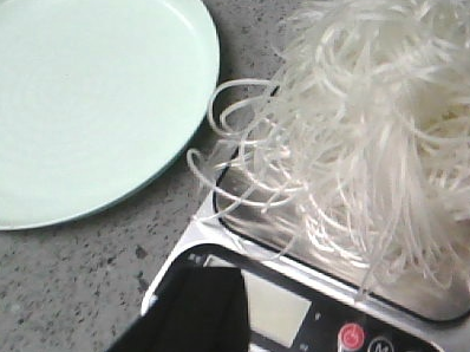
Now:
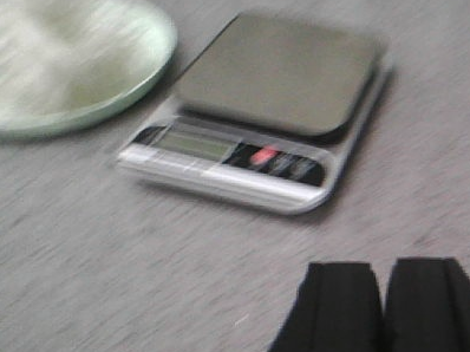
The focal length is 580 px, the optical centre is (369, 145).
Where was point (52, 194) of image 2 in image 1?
[60, 338]
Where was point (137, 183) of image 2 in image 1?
hidden
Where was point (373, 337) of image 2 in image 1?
on the gripper
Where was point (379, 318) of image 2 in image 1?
on the gripper
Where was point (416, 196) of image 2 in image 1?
out of view
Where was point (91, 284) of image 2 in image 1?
out of view
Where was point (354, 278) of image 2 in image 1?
on the gripper
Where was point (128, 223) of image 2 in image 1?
out of view
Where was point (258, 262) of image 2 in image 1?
out of view
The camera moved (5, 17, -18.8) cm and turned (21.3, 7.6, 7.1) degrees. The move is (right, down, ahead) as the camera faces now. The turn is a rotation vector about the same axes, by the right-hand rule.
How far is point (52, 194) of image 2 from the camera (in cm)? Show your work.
Match in image 1: (60, 338)
Lens distortion: small
With the camera's turn undone = (60, 338) rotated by (-21.3, -7.6, -7.1) degrees = (-97, 728)
Parallax in y = 728 − 194 = 534 px
Pixels from centre = 728 − 145 = 583 px
Depth = (focal length × move down − pixels from centre × move ahead) / parallax = (580 × 17 − 583 × (-18.8)) / 534 = (9860 − (-10960.4)) / 534 = 20820.4 / 534 = 39.0 cm
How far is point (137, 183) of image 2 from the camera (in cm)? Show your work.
Match in image 1: hidden, so can't triangulate
Depth by eye ≈ 40.4 cm
